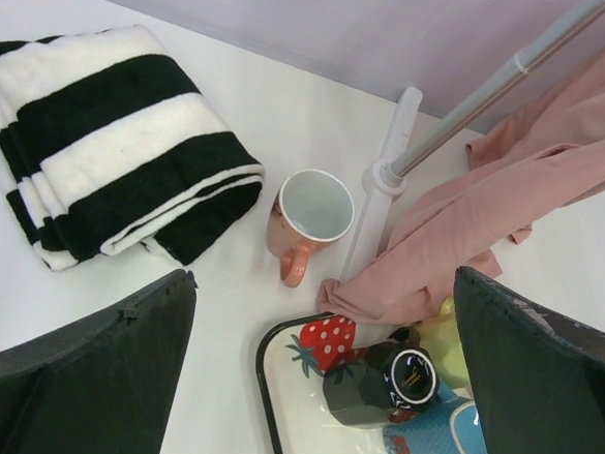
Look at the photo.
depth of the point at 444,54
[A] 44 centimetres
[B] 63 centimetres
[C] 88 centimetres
B
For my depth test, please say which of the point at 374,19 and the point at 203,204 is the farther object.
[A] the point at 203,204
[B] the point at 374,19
B
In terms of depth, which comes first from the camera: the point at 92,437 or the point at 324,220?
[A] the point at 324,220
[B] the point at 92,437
B
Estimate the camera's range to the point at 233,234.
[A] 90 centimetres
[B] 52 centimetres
B
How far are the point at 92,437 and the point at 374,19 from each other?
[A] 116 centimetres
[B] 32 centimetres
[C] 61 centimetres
C
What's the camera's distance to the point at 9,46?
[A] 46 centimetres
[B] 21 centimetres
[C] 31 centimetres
A
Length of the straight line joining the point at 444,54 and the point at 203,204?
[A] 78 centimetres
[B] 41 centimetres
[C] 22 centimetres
B
